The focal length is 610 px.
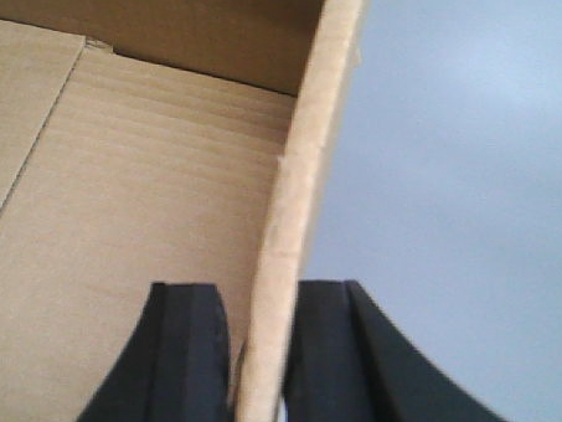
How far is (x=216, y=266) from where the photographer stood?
29.5 cm

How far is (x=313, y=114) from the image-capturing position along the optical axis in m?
0.102

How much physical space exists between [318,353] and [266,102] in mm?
248

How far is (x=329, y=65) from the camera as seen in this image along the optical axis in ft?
0.342

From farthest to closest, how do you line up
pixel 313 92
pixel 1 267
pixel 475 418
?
pixel 1 267 → pixel 313 92 → pixel 475 418

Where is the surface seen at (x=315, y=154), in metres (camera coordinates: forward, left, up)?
(0.100, -0.006, 0.009)

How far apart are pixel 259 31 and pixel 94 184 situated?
114 millimetres

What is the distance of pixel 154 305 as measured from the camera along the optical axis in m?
0.099

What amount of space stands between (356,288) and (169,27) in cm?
23.4

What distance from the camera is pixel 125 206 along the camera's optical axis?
30.5 cm

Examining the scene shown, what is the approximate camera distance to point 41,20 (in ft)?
1.075

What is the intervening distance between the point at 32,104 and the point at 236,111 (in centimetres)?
11.1

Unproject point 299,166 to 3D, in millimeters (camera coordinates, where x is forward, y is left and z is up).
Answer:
(100, -3, 7)

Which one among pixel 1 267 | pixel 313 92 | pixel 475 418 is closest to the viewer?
pixel 475 418

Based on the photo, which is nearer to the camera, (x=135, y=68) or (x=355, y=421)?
(x=355, y=421)

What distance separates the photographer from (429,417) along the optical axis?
7.5 cm

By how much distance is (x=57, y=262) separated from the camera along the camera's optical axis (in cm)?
29.5

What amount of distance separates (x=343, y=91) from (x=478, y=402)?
0.182 ft

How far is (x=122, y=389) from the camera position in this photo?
0.272 ft

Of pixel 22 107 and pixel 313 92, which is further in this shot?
pixel 22 107

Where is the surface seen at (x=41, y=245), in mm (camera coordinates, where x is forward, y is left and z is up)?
(297, 117, -17)

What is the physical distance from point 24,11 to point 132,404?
0.994 ft

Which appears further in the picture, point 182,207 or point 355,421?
point 182,207
